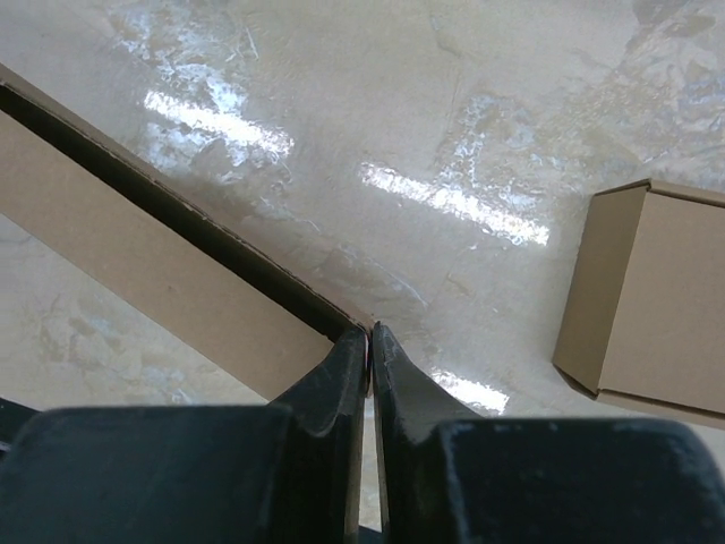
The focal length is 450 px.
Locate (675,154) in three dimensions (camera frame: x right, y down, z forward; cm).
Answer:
(18.8, -7.7, 27.2)

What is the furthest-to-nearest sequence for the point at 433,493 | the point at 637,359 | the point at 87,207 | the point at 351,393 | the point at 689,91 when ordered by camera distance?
1. the point at 689,91
2. the point at 637,359
3. the point at 87,207
4. the point at 351,393
5. the point at 433,493

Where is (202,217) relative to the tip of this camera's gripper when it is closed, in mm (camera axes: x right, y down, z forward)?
(-61, -41, 13)

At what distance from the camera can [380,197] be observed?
0.925ft

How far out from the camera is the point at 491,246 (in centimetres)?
28.1

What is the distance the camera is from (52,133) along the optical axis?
0.536 feet

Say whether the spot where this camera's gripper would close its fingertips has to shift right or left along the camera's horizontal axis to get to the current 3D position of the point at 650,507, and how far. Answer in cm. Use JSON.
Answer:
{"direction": "right", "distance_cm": 2.0}

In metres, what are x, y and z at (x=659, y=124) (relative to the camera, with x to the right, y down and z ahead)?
(0.178, -0.095, 0.271)

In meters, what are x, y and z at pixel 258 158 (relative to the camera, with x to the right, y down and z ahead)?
(-0.072, -0.077, 0.283)

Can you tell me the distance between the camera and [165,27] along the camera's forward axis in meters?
0.28

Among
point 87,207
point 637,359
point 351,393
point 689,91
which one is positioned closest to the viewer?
point 351,393

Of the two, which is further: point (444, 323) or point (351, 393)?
point (444, 323)

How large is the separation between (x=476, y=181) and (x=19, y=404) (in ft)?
1.12

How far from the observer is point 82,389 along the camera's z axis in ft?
0.98

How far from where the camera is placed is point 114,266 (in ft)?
0.51

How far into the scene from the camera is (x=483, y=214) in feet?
0.92

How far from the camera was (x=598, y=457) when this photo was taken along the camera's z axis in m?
0.03

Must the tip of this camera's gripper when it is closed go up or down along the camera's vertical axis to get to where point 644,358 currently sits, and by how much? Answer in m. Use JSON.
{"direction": "down", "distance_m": 0.022}

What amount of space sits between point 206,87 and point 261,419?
0.974 ft

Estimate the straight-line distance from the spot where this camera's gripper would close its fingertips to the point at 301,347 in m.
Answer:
0.03

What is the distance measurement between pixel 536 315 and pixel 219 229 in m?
0.21

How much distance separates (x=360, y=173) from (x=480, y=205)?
78mm

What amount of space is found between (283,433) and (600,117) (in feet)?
0.99

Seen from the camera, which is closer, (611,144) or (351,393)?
(351,393)

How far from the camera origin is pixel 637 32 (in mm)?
268

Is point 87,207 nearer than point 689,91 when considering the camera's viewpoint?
Yes

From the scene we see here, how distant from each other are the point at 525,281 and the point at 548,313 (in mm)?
26
